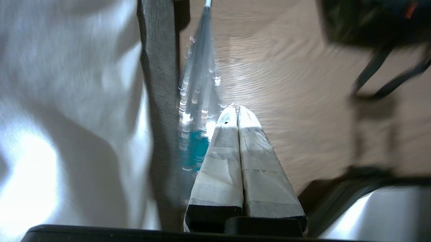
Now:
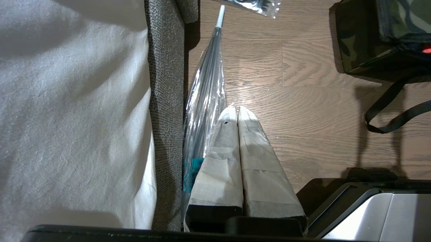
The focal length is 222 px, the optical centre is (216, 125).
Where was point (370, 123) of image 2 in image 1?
[359, 92]
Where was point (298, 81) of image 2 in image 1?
[288, 56]
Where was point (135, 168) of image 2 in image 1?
[129, 105]
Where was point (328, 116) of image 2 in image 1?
[319, 88]
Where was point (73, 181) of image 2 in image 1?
[69, 88]
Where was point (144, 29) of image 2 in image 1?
out of view
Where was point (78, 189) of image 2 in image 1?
[73, 99]
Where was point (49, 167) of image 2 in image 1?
[44, 62]
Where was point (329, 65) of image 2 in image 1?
[317, 39]
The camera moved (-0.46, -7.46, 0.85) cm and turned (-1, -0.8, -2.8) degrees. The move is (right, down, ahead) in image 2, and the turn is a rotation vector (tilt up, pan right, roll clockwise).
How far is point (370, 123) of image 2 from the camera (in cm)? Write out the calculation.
Match in image 1: (359, 92)
Lens distortion: small
With the camera's turn undone = (359, 92) rotated by (1, 0.8, 2.8) degrees = (365, 95)
Parallax in y = 95 - 123 = -28 px
Pixels from centre = 95 - 125 = -30 px
Depth = (focal length × move down - pixels from centre × move ahead) / parallax = (222 × (-7.46) - (-30) × 0.85) / (-28) = (-1656.12 - (-25.5)) / (-28) = -1630.62 / (-28) = 58.2 cm
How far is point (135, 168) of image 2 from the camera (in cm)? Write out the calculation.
Match in image 1: (129, 105)
Lens distortion: small
With the camera's turn undone = (129, 105) rotated by (1, 0.8, 2.8) degrees = (134, 97)
Parallax in y = 97 - 168 = -71 px
Pixels from centre = 97 - 125 = -28 px
Depth = (focal length × move down - pixels from centre × move ahead) / parallax = (222 × (-7.46) - (-28) × 0.85) / (-71) = (-1656.12 - (-23.8)) / (-71) = -1632.32 / (-71) = 23.0 cm
